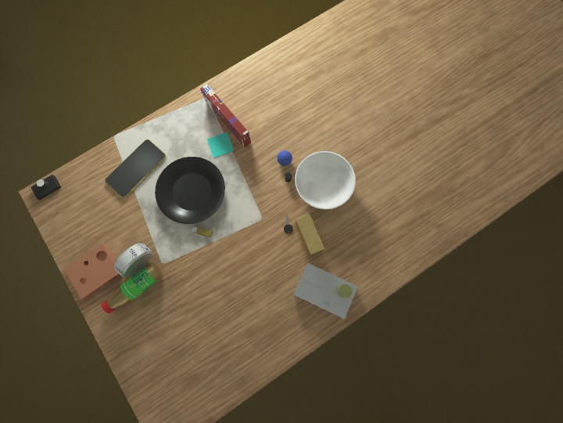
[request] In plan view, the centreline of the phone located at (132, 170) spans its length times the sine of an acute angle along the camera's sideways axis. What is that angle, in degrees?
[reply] 43
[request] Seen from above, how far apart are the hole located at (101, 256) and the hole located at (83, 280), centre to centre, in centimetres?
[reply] 7
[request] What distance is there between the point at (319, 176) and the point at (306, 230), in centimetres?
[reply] 17
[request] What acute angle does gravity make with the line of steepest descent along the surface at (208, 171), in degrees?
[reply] 63
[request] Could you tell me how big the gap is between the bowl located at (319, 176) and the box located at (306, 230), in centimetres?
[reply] 2
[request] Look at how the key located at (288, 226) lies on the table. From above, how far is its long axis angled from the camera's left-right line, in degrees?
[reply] 85
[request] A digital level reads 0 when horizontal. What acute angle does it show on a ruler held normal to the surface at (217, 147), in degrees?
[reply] 90
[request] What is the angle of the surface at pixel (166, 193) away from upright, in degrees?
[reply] 64
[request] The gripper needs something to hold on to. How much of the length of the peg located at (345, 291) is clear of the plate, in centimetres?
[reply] 2
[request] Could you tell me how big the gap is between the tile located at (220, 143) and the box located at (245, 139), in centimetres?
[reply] 1
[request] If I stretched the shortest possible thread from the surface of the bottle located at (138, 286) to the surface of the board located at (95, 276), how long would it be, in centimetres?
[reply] 3
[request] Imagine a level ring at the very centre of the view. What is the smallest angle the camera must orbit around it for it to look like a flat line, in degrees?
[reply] 77
